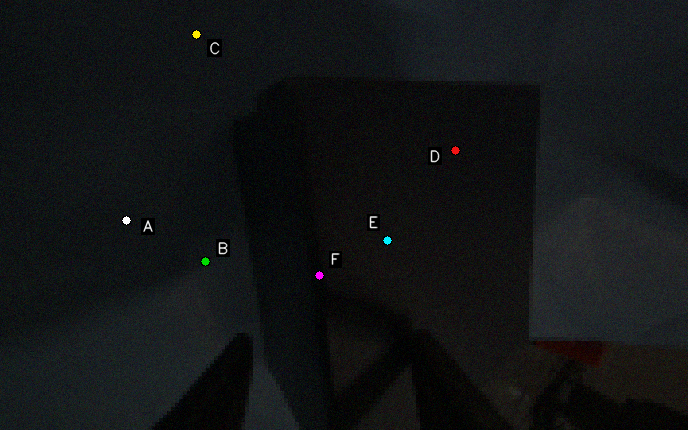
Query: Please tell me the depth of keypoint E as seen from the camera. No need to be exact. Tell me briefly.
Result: About 8 cm from the camera.
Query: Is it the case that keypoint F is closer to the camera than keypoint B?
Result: yes
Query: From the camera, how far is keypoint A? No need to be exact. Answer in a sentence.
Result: The camera is 10 cm from keypoint A.
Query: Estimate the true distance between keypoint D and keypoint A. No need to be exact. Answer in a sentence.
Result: I get 13 cm.
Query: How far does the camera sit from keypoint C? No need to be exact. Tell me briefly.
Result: About 10 cm.
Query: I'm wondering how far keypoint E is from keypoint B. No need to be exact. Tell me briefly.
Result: Approximately 9 cm.
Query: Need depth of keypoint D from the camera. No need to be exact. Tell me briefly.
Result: 10 cm or so.
